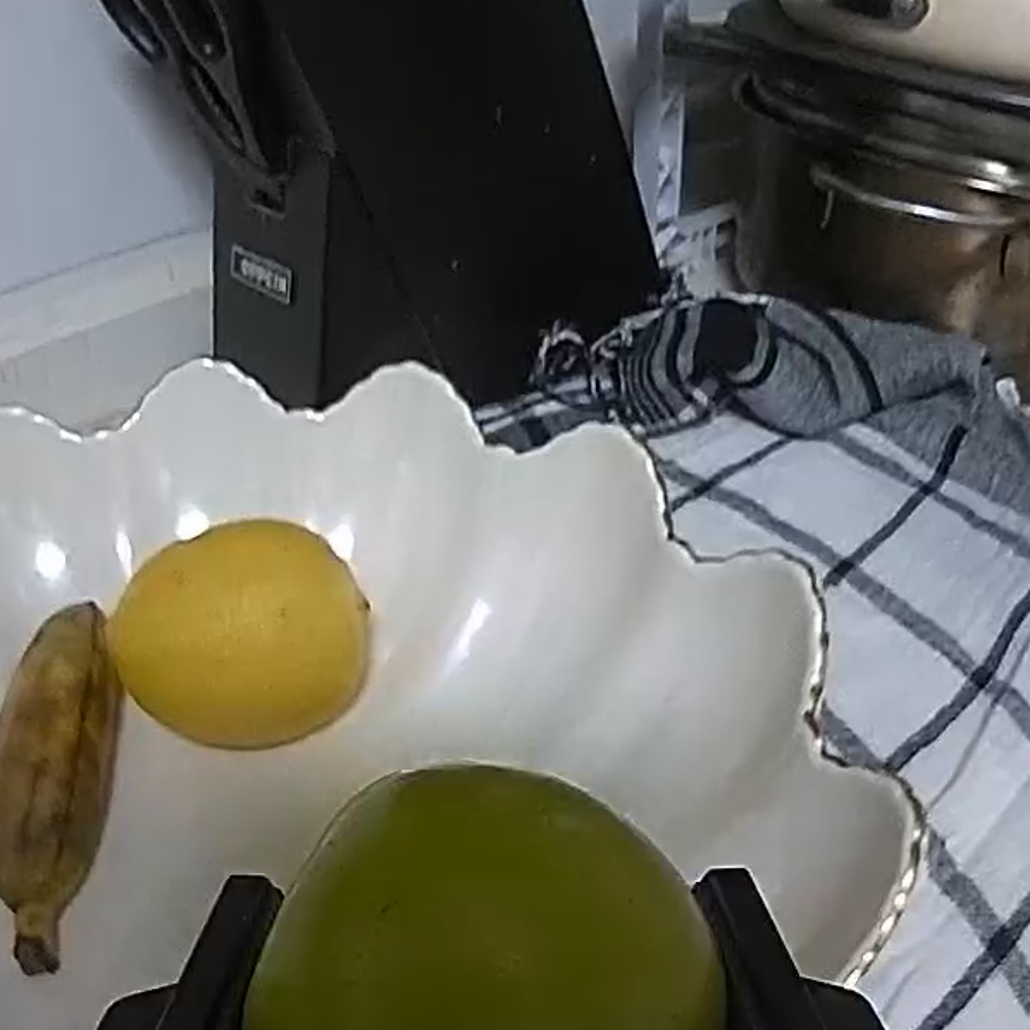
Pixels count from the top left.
Operator: Suppose the banana and the lemon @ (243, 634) swapped spots. In the image, which side of the banana would the lemon then be on: right or left?
Robot: left
Operator: Which side of the lemon needs a block so the banana can't slide sideways into it, right or left, from the camera's view?
Robot: left
